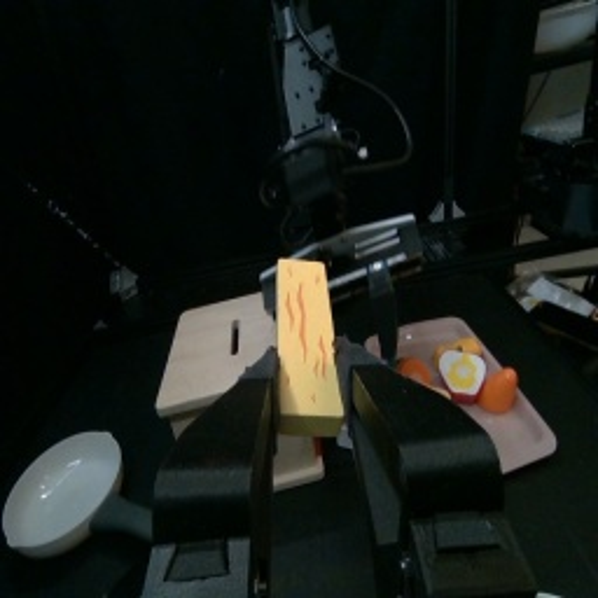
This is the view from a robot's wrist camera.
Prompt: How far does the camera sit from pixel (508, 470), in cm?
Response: 36.8 cm

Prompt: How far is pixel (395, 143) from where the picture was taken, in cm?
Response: 87.6 cm

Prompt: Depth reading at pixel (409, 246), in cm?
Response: 31.4 cm

